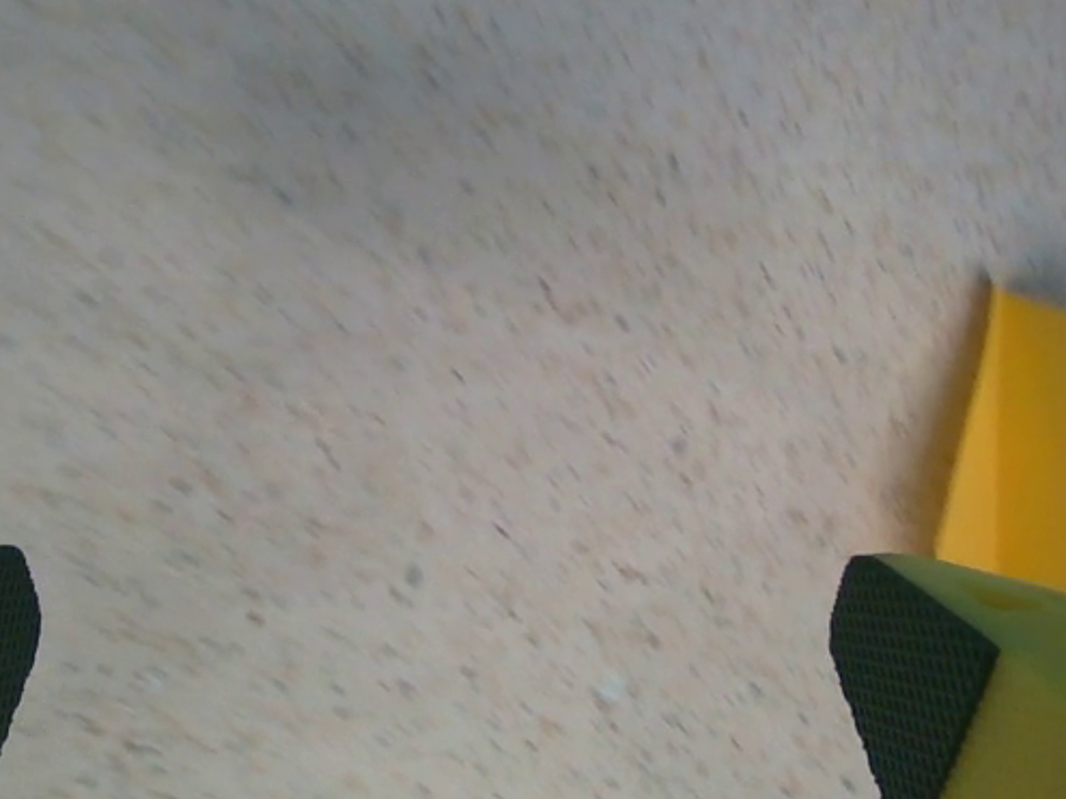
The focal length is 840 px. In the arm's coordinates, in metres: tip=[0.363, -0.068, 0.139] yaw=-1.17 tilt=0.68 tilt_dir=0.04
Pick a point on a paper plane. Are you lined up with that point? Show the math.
Paper plane: at (1039, 459)
Where the gripper would land if lowered straight down: (301, 489)
Error right in the image ≈ 0.221 m
Error up in the image ≈ 0.006 m
Image right, in the arm's axes = (cos(yaw), sin(yaw)) = (cos(-1.17), sin(-1.17)) = (0.390, -0.921)
Image up, in the arm's axes = (-sin(yaw), cos(yaw)) = (0.921, 0.390)
Move = error right × image right + error up × image up = 0.221 × (0.390, -0.921) + 0.006 × (0.921, 0.390) = (0.092, -0.201) m
New position = tip + move = (0.363, -0.068) + (0.092, -0.201) = (0.455, -0.269) m
Distance to move = √(0.092² + (-0.201)²) = 0.221 m
Lined up (within 0.02 m)? 0.221 ≥ 0.02, so no
